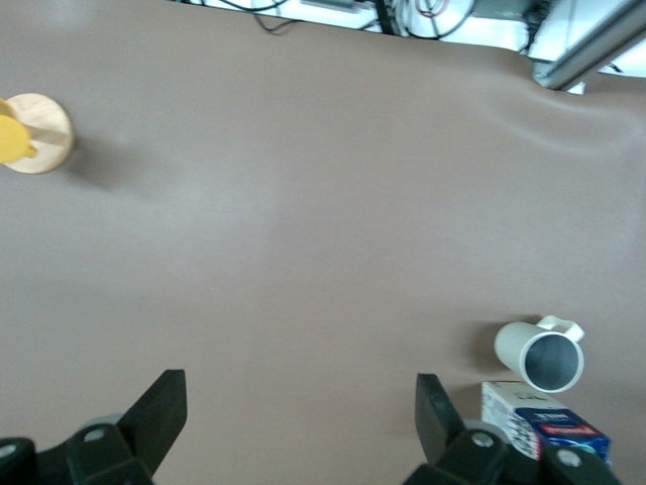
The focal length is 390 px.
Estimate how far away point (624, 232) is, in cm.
61.4
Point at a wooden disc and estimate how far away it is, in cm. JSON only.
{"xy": [47, 123], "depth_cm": 61.6}
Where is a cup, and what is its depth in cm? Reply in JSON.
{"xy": [543, 353], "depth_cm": 57.3}
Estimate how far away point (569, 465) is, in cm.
9.3
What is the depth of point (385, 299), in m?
0.62
